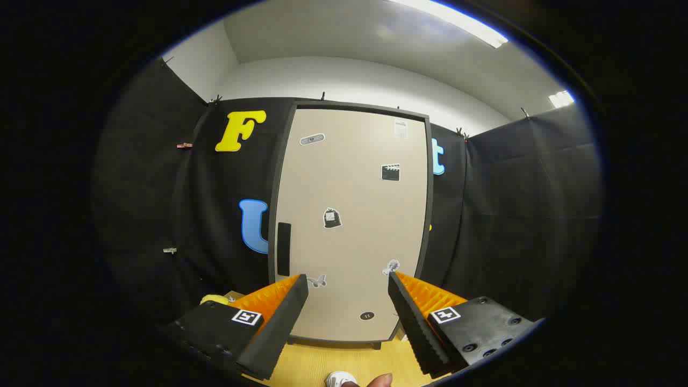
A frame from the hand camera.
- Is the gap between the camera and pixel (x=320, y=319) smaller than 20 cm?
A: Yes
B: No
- B
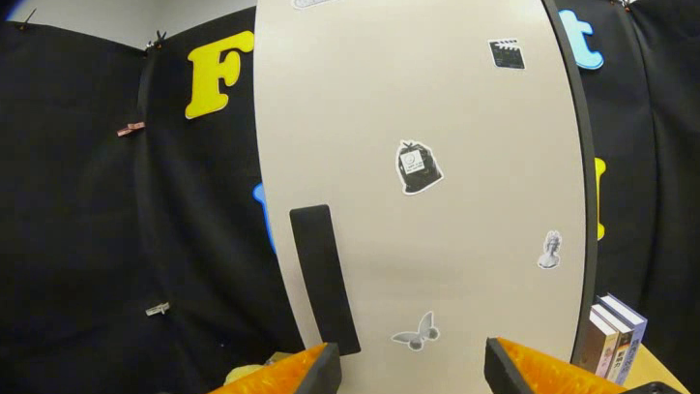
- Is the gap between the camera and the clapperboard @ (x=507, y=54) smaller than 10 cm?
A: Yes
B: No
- B
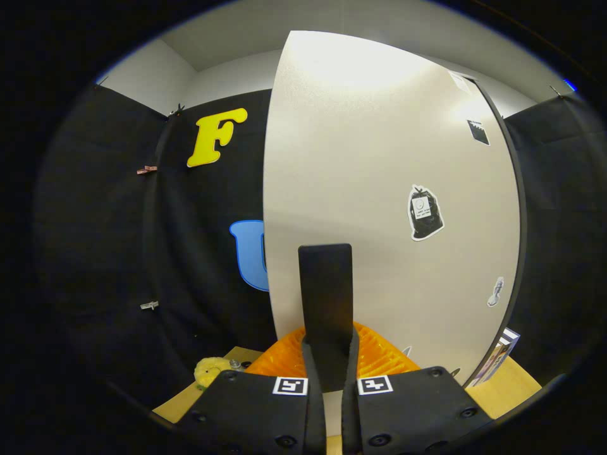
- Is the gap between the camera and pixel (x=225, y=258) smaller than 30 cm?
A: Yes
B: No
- B
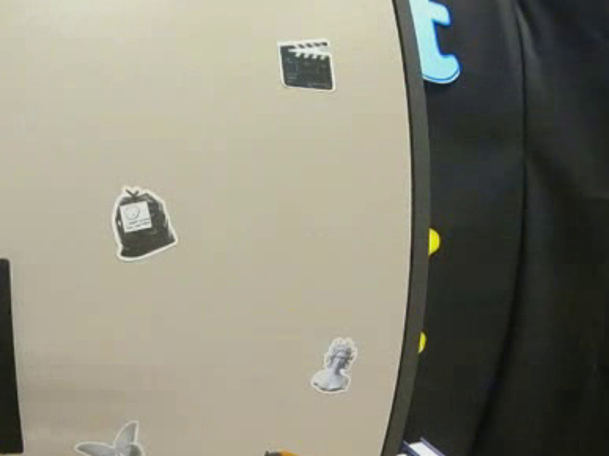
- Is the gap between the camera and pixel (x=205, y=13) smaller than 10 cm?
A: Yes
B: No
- B
